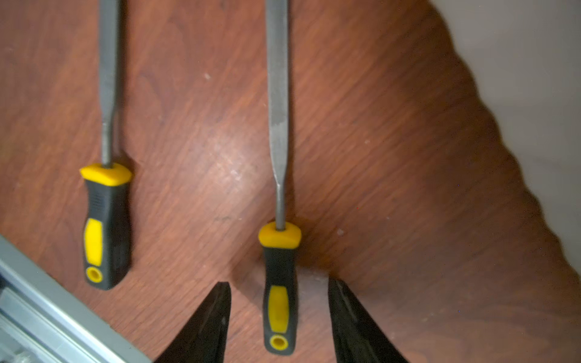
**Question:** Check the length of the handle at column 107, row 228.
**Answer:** 5.6cm.

